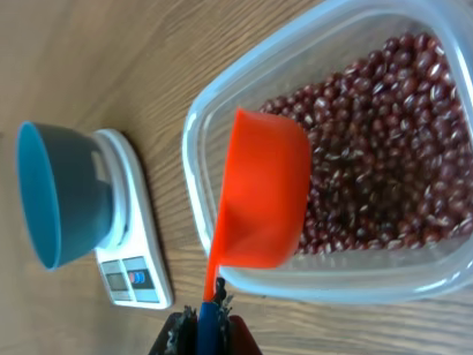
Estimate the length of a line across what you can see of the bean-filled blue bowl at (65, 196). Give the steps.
Actual size ≈ 14.2 cm
Edge pixels: (48, 124), (81, 256)
Size in the image = √((81 - 48)² + (256 - 124)²) = 136 px
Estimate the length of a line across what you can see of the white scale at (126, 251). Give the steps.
Actual size ≈ 21.4 cm
Edge pixels: (100, 131), (141, 307)
Size in the image = √((141 - 100)² + (307 - 131)²) = 181 px
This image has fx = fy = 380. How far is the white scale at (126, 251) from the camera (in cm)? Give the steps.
Depth = focal length · actual size / size in the image = 380 · 21.4 / 181 = 44.9 cm
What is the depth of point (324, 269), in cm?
17.8
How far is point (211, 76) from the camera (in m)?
0.313
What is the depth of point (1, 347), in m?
1.047
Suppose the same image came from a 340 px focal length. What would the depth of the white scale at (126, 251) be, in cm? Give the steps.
Depth = focal length · actual size / size in the image = 340 · 21.4 / 181 = 40.2 cm
